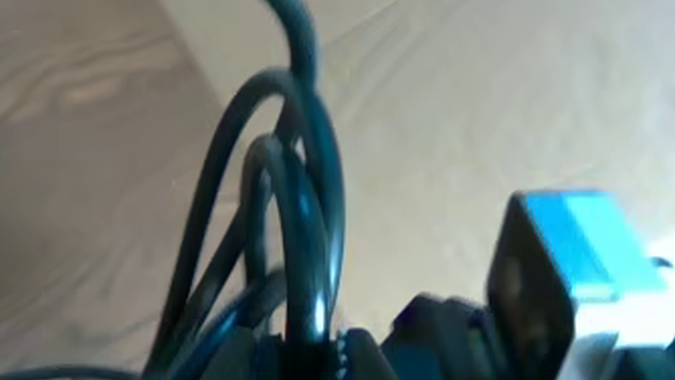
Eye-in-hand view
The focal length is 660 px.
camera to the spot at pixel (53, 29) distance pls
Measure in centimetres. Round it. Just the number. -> 68
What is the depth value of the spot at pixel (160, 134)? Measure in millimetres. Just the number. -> 766
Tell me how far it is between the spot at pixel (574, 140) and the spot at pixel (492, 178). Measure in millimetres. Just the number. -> 110
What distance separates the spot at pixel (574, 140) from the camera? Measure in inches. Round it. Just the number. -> 32
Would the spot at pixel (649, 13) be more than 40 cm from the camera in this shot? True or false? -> true
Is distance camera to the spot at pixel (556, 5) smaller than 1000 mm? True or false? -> true
